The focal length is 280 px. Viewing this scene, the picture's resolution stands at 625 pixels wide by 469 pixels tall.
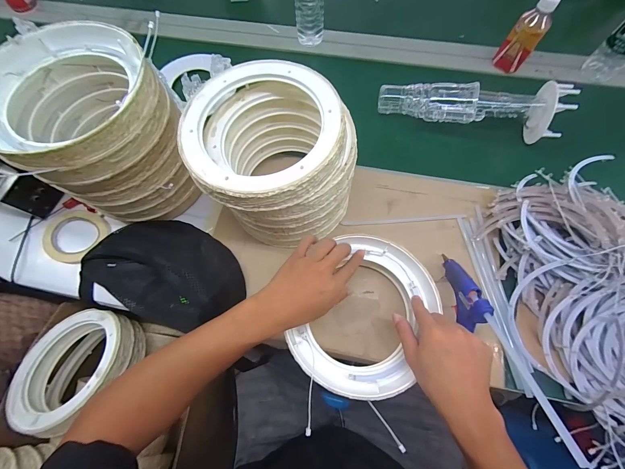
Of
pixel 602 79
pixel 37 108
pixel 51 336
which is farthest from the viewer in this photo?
pixel 602 79

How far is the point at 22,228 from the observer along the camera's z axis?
50.4 centimetres

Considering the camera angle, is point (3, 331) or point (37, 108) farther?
point (3, 331)

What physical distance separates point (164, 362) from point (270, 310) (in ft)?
0.404

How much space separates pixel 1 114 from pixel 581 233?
0.800 metres

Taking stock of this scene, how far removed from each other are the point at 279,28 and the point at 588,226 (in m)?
0.762

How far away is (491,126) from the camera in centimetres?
65.6

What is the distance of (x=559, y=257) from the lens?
1.289ft

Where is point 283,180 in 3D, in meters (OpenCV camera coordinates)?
(-0.033, -0.062, 0.314)

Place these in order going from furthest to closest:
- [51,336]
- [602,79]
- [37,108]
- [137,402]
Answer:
1. [602,79]
2. [51,336]
3. [37,108]
4. [137,402]

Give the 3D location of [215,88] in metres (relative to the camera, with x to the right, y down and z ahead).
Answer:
(-0.130, -0.197, 0.371)

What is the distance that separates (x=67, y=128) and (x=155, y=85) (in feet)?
0.631

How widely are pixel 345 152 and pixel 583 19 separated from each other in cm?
125.4

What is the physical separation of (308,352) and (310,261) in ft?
0.451

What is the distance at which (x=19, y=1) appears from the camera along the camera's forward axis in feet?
2.297

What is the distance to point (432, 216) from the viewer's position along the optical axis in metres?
0.492

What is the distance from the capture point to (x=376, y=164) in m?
0.943

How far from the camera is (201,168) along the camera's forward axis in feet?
1.058

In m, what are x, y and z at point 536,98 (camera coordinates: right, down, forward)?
(0.416, -0.253, 0.511)

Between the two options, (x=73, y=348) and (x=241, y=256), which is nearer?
(x=241, y=256)

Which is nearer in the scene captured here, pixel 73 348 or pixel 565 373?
pixel 565 373

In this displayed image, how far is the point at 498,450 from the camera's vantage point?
0.274m

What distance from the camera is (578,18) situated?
0.967 meters
